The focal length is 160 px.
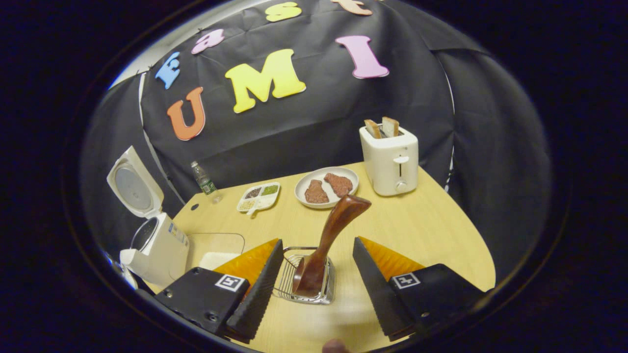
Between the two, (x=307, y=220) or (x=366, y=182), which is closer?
(x=307, y=220)

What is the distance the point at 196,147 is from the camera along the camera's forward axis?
665 mm

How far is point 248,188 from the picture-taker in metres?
0.65

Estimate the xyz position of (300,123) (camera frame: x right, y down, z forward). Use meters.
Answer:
(-0.069, -0.276, 0.625)

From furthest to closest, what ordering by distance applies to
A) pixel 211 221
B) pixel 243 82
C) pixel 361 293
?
1. pixel 243 82
2. pixel 211 221
3. pixel 361 293

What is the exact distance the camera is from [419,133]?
0.61 metres

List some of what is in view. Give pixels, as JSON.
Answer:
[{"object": "wooden spoon", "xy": [326, 240]}, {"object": "rice cooker", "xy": [155, 242]}, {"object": "small water bottle", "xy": [202, 180]}, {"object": "wire chopstick holder", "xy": [323, 300]}]

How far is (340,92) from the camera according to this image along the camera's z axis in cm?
55.2

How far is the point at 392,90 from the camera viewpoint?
1.710 ft

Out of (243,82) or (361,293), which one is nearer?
(361,293)

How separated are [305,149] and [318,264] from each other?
0.59 metres

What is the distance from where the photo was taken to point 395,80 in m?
0.49

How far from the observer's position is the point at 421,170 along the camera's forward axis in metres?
0.44

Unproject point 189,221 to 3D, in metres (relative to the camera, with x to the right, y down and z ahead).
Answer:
(-0.575, 0.212, 0.510)

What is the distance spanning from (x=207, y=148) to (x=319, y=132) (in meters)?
0.59

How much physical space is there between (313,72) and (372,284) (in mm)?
739

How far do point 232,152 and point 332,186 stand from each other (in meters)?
0.54

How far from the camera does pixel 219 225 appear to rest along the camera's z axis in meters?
0.45
